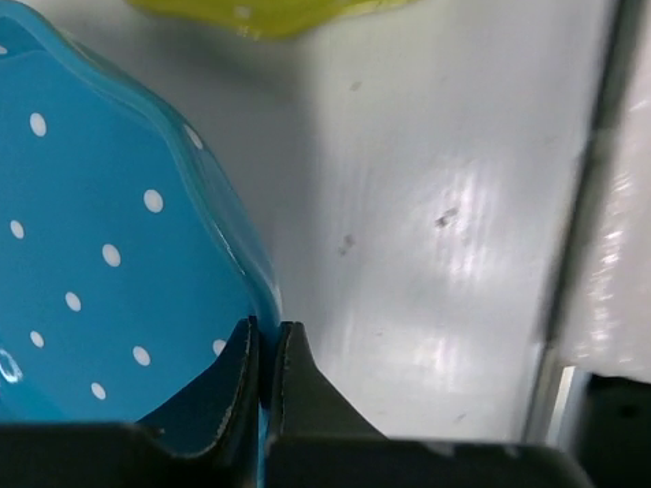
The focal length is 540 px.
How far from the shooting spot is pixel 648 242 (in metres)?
0.213

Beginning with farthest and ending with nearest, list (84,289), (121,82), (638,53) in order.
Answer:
(638,53), (84,289), (121,82)

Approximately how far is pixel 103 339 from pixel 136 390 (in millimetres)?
21

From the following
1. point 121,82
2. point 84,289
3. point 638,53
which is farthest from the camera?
point 638,53

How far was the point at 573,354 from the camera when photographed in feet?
0.735

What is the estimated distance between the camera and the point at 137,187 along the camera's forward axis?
6.05 inches

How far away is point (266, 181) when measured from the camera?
0.218 m

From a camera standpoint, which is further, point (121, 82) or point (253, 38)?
point (253, 38)

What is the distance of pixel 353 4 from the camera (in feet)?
0.625

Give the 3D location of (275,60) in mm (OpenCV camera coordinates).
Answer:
(-19, -70, 209)

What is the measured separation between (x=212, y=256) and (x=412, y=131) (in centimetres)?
10.1

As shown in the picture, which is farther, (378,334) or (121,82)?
(378,334)

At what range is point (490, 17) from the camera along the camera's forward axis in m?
0.201

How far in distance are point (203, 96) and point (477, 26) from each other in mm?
107

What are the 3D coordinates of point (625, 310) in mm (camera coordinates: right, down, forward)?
(120, 27, 219)

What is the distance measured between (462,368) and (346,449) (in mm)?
209

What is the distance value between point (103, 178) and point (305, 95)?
0.088 m

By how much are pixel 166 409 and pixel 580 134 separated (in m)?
0.186

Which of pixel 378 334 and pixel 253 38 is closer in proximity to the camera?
pixel 253 38

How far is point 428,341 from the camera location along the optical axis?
8.98 inches

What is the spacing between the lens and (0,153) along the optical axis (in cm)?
17.2

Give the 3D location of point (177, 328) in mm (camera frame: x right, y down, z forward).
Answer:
(-46, 26, 163)

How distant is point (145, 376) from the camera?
174mm
